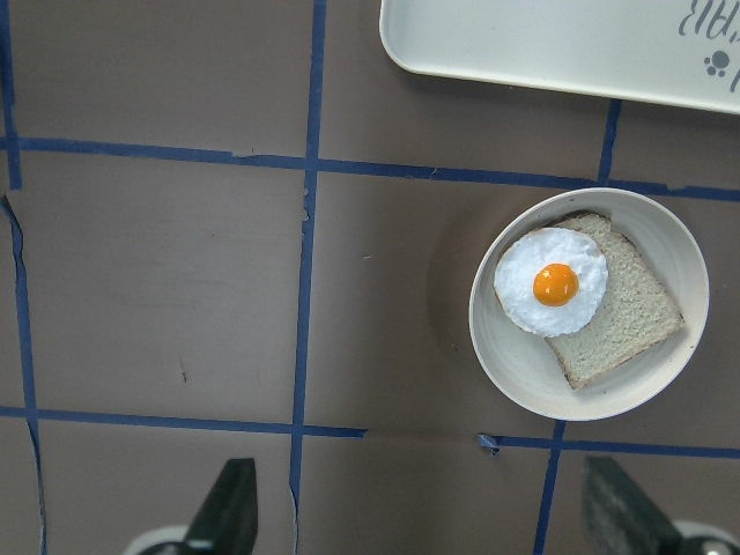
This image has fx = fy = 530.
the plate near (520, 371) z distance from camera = 473 mm
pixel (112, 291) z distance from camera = 461 mm
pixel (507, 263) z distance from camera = 433 mm
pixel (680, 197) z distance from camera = 450 mm
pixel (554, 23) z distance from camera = 416 mm
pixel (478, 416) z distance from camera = 493 mm
